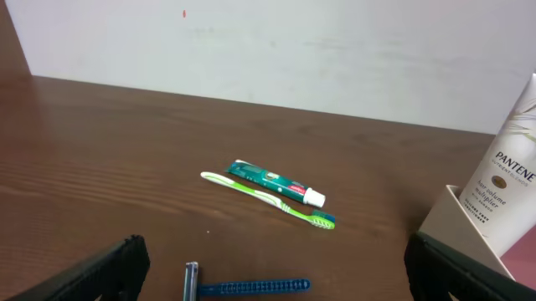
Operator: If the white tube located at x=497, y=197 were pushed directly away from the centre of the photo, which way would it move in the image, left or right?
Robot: right
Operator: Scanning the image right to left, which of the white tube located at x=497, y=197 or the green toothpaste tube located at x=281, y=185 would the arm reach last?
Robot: the green toothpaste tube
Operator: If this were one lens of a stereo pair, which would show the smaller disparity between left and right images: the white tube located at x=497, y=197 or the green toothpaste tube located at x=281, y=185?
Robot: the green toothpaste tube
